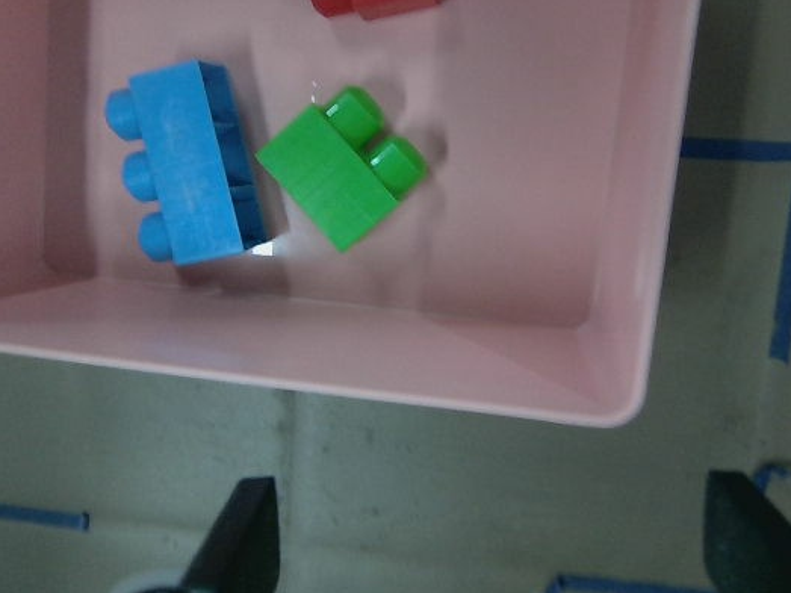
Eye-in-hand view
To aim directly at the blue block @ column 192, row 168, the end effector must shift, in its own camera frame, up.
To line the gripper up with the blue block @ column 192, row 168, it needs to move 13.0 cm to the left.
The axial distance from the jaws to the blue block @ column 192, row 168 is 18.8 cm.
